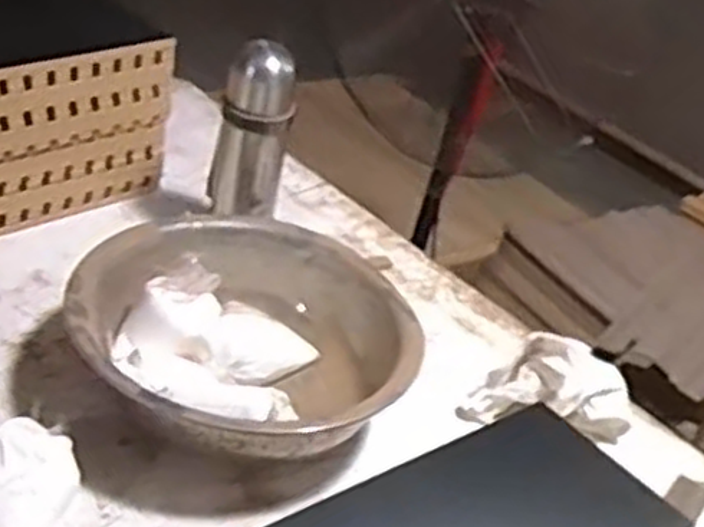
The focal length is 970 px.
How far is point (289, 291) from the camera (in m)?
0.97
